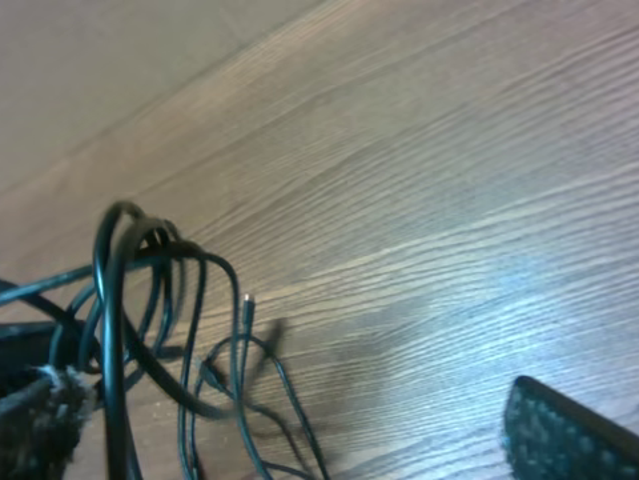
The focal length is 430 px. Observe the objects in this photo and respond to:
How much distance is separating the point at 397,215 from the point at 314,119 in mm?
168

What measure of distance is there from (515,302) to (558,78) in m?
0.21

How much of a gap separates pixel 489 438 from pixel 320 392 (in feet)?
0.46

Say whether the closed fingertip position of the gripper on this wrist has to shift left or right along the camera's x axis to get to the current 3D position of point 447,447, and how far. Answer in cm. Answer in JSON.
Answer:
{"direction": "right", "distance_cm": 10.1}

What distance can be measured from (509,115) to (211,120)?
1.239ft

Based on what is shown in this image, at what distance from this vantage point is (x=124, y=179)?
0.63m

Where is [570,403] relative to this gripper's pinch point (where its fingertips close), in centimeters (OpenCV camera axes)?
(5.0, -0.5, -1.5)

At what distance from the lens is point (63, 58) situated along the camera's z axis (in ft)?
1.91

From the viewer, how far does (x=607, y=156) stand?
1.162ft

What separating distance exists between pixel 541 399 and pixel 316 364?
0.33m

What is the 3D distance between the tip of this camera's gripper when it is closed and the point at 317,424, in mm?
311

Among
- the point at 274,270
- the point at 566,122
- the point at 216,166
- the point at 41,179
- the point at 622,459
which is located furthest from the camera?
the point at 41,179

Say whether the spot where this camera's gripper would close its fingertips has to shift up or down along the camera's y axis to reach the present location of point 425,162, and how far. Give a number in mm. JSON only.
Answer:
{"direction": "up", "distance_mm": 110}

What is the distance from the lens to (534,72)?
40.7cm

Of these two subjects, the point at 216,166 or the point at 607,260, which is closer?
the point at 607,260

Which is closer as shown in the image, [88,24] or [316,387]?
[316,387]

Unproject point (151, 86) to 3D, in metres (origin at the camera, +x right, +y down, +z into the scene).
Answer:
(-0.258, -0.236, 0.647)

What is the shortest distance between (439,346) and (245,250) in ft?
0.76

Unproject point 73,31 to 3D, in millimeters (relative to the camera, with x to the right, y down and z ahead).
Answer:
(-327, -278, 555)

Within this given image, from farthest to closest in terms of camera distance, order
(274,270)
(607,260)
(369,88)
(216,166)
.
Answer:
(216,166), (369,88), (274,270), (607,260)

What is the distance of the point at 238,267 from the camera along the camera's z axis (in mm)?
478

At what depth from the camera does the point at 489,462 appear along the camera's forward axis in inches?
12.45

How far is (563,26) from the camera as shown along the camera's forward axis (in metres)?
0.41

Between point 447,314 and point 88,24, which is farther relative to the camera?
point 88,24

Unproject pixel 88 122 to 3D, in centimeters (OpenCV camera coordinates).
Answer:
(-37.7, -19.2, 68.4)

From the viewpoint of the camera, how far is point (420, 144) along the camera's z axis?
433 millimetres

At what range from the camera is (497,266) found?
361 mm
